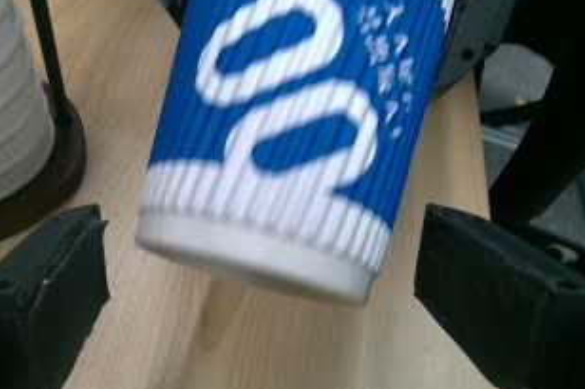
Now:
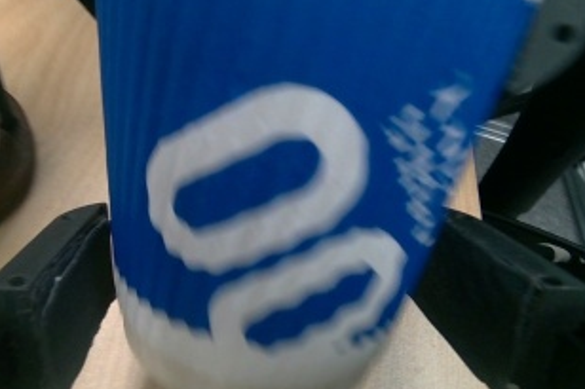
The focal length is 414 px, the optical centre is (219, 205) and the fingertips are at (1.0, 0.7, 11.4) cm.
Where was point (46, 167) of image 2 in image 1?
[95, 160]
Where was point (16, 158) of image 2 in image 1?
[71, 151]
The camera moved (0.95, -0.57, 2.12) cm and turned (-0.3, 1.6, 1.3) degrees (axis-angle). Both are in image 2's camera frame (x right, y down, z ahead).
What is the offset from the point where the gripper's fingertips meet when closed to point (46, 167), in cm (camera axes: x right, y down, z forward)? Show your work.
Match in image 1: (95, 160)
Lens distortion: small
With the camera's turn undone = (95, 160) rotated by (0.3, -1.6, -1.3) degrees = (81, 160)
Shift in x = 81 − 46 = 35 px
Pixels from centre = 81 − 219 = -138 px
Depth = (focal length × move right − pixels from centre × move ahead) / shift = (414 × 0.95 − (-138) × 2.12) / 35 = (393.3 − (-292.56)) / 35 = 685.86 / 35 = 19.6 cm
Right of the camera = (x − centre x) × depth / focal length = (46 − 219) × 19.6 / 414 = -8.2 cm
Down from the camera = (y − centre y) × depth / focal length = (167 − 205) × 19.6 / 414 = -1.8 cm
Offset = (right, down, depth) − fingertips = (-8.2, -1.8, 19.6) − (1.0, 0.7, 11.4) = (-9.2, -2.5, 8.2) cm
Between the fingers? no
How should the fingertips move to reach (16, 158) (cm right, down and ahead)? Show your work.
Match in image 1: (71, 151)
Lens distortion: small
With the camera's turn undone = (71, 151) rotated by (0.3, -1.6, -1.3) degrees = (56, 152)
Shift in x = 56 − 16 = 40 px
Pixels from centre = 56 − 219 = -163 px
Depth = (focal length × move right − pixels from centre × move ahead) / shift = (414 × 0.95 − (-163) × 2.12) / 40 = (393.3 − (-345.56)) / 40 = 738.86 / 40 = 18.5 cm
Right of the camera = (x − centre x) × depth / focal length = (16 − 219) × 18.5 / 414 = -9.1 cm
Down from the camera = (y − centre y) × depth / focal length = (158 − 205) × 18.5 / 414 = -2.1 cm
Offset = (right, down, depth) − fingertips = (-9.1, -2.1, 18.5) − (1.0, 0.7, 11.4) = (-10.1, -2.8, 7.1) cm
Between the fingers? no
